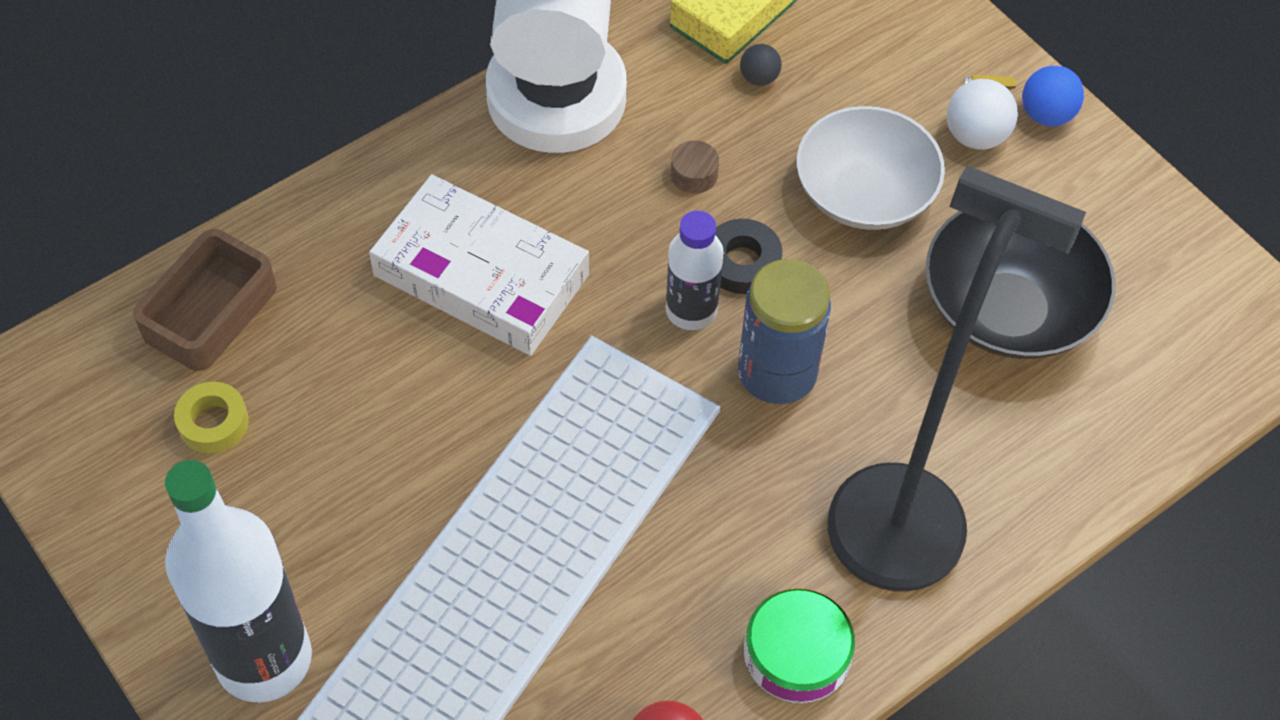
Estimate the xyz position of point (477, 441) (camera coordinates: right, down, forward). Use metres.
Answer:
(-0.137, 0.069, 1.531)

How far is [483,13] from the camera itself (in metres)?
2.706

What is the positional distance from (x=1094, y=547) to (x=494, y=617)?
49.4cm

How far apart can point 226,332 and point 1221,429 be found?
857 mm

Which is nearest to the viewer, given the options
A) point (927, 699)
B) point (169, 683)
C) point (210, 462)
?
point (169, 683)

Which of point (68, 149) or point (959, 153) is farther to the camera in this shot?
point (68, 149)

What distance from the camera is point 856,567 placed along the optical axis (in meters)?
1.460

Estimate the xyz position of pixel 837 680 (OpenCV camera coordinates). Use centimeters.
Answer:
(15.2, 24.7, 139.7)

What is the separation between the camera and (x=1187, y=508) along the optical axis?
7.541 ft

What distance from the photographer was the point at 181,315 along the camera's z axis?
5.206 feet

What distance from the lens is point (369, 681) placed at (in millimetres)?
1401

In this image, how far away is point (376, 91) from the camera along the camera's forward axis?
8.615ft

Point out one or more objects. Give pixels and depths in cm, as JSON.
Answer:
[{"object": "ball", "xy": [981, 114], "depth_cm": 165.0}]

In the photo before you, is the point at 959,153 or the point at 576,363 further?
the point at 959,153

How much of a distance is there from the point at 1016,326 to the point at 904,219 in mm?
136

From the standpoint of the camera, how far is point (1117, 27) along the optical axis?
2714 mm

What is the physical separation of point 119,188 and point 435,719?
1.376 metres

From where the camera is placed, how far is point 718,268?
1.527m
